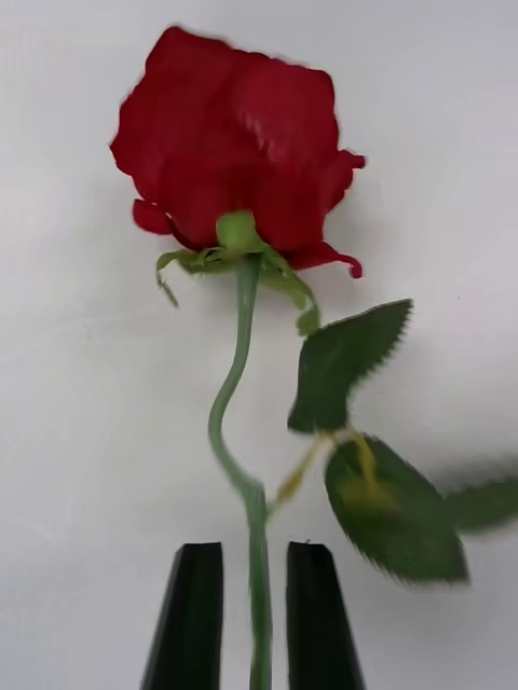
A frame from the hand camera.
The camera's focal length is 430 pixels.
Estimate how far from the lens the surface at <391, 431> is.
Maybe 20.6 centimetres.
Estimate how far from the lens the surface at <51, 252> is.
Maybe 18.9 centimetres.
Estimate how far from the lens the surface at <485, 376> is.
Maybe 20.4 centimetres.
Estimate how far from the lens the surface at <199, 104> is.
Maybe 12.4 centimetres.
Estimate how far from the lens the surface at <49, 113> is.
Maybe 18.1 centimetres.
